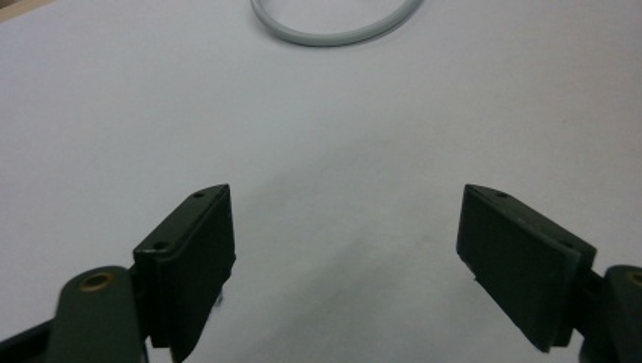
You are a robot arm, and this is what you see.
Operator: I want to know how far the spot at pixel <61, 203> is from the camera.
Robot: ~17.4 centimetres
Operator: Which is farther from the spot the photo was taken from, the spot at pixel <40, 44> or the spot at pixel <173, 273>?
Robot: The spot at pixel <40, 44>
Operator: Which one is deeper in the image, the spot at pixel <256, 319> or the spot at pixel <50, 224>?
Robot: The spot at pixel <50, 224>
Operator: From the viewpoint of this shot, is the spot at pixel <196, 229> under 3 centimetres away?
Robot: No
Operator: The spot at pixel <498, 338> — depth?
Robot: ~11.7 centimetres
Operator: How long would a straight line from the spot at pixel <196, 229> to the spot at pixel <173, 273> be?
Robot: ~1.2 centimetres
